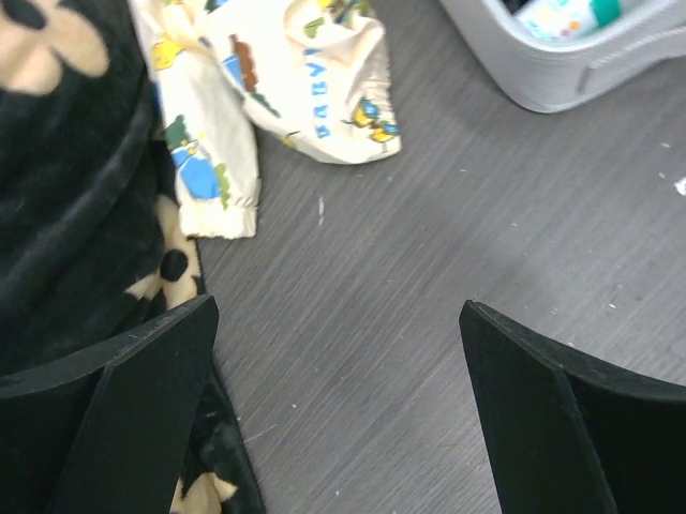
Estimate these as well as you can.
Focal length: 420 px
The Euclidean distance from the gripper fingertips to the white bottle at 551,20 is 0.215 meters.
